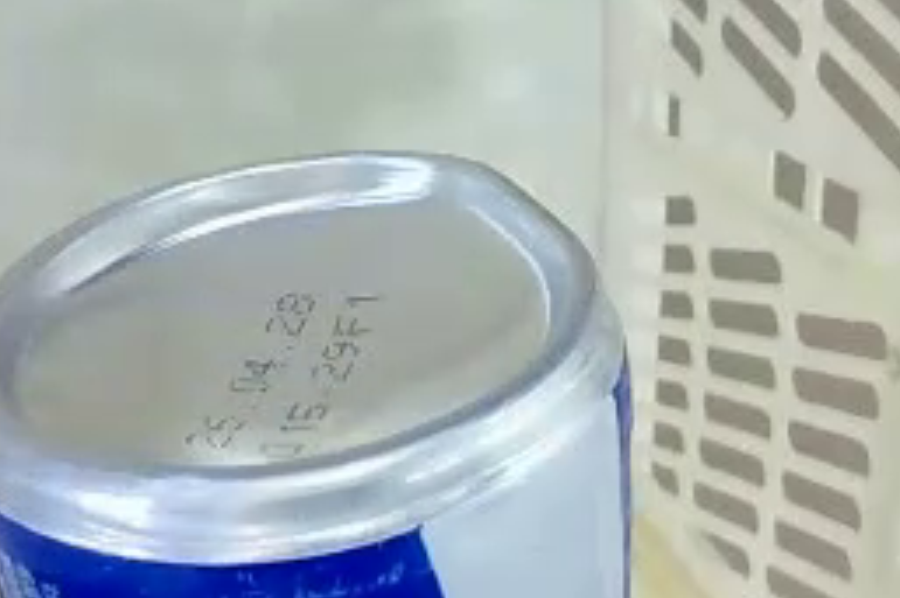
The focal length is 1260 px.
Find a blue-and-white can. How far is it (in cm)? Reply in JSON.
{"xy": [288, 421], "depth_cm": 8.6}
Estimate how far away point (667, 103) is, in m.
0.278
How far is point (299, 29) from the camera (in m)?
0.285
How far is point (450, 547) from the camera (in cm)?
8.1
